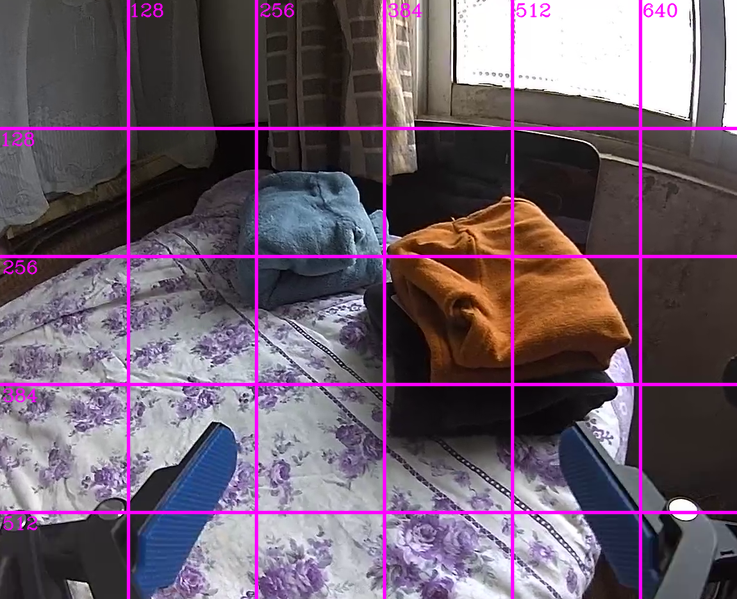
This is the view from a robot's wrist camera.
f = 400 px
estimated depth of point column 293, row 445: 0.275 m
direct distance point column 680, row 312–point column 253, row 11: 1.089 m
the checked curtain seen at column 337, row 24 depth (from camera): 0.533 m
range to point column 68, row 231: 0.633 m
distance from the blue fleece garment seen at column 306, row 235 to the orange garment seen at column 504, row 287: 0.225 m
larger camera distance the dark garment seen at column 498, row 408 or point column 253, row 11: point column 253, row 11
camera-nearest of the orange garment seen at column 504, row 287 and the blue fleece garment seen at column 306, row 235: the orange garment
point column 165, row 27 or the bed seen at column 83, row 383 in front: the bed seen at column 83, row 383
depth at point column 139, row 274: 0.484 m
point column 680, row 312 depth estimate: 0.524 m
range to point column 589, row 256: 0.590 m
